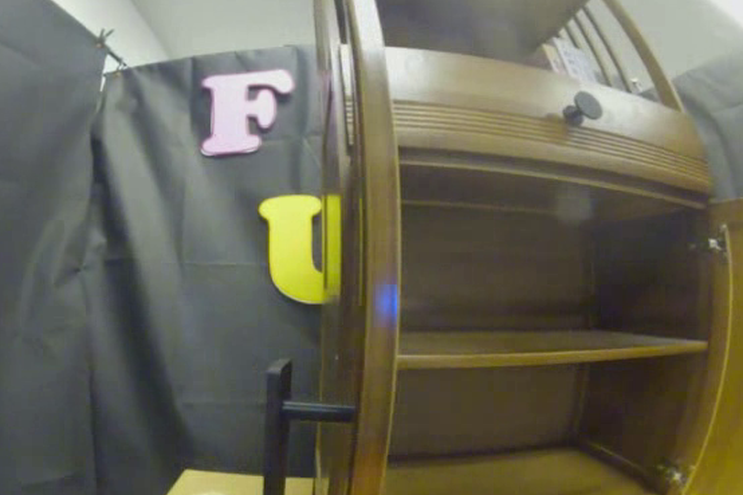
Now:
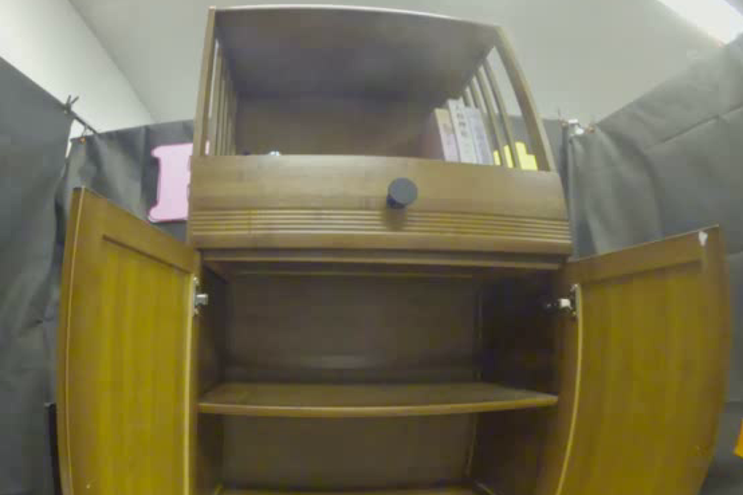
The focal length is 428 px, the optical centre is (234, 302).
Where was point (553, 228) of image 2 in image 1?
[695, 166]
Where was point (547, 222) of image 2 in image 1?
[690, 159]
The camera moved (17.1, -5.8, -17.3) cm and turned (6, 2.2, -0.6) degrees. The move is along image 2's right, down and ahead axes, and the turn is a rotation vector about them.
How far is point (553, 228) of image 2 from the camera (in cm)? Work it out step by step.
In image 1: (695, 166)
Lens distortion: too large to triangulate
Depth by eye: about 55.1 cm
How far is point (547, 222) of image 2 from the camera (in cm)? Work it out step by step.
In image 1: (690, 159)
Lens distortion: too large to triangulate
Depth by eye: about 55.3 cm
